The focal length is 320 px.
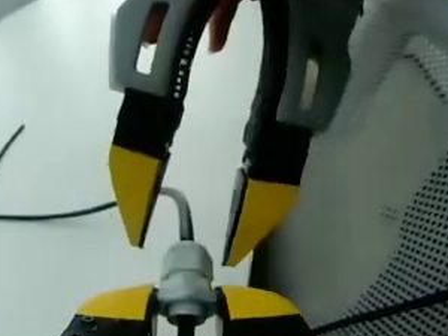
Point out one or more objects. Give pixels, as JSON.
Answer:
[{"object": "white cable gland", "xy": [186, 283]}]

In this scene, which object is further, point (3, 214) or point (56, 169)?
point (56, 169)

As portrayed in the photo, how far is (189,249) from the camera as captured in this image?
4.83 inches

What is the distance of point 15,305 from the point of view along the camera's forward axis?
228mm

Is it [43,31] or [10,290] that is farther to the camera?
[43,31]

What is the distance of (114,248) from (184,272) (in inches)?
7.46

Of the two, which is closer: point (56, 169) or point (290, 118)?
point (290, 118)

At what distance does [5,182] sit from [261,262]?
1.075 ft

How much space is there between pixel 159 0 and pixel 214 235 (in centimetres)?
22.7

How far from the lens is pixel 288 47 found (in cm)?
10.2

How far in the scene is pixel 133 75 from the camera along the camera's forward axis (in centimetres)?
10.5

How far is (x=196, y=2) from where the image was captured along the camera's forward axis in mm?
98

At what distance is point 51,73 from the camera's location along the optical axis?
0.550 metres

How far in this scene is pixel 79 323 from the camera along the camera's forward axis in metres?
0.072

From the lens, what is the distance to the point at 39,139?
1.310ft

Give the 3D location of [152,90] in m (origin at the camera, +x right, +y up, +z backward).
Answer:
(-0.025, 0.027, -0.106)

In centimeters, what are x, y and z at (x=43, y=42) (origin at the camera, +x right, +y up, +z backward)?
(-47.8, 33.4, -70.2)

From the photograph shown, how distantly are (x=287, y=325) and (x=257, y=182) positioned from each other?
0.053 metres
